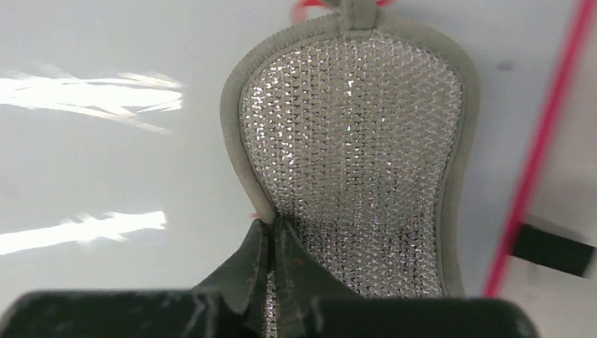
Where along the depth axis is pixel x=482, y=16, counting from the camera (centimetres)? 15.7
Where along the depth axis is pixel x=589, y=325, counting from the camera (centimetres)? 15.2
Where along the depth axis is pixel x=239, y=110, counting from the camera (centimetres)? 13.2
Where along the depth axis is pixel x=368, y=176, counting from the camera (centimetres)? 14.0
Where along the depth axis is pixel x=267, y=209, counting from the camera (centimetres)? 14.0
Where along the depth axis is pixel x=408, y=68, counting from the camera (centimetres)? 13.1
